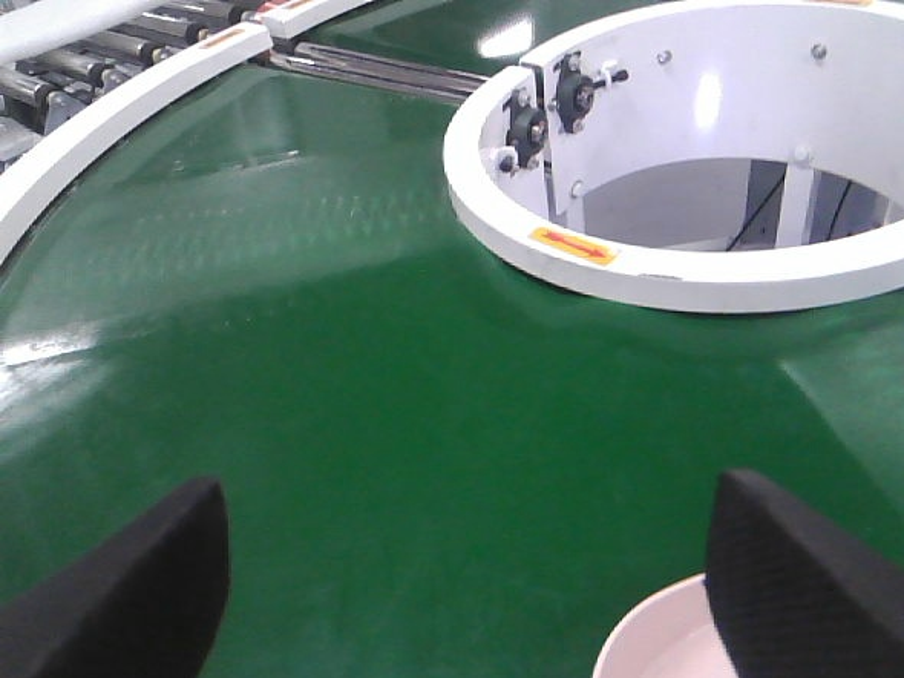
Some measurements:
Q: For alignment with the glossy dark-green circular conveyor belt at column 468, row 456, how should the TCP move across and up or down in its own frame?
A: 0.6 centimeters right, 20.7 centimeters down
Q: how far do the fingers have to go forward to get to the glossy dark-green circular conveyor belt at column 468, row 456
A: about 36.7 centimeters
